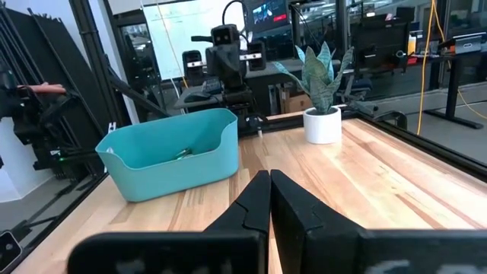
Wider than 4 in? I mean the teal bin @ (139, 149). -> Yes.
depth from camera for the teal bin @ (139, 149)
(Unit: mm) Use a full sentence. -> The distance between the lens and the teal bin @ (139, 149) is 591 mm.
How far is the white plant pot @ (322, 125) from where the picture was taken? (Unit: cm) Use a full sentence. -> The white plant pot @ (322, 125) appears at a camera distance of 60.2 cm.
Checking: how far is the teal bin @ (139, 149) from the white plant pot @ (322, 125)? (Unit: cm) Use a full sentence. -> The white plant pot @ (322, 125) lies at a distance from the teal bin @ (139, 149) of about 44.7 cm.
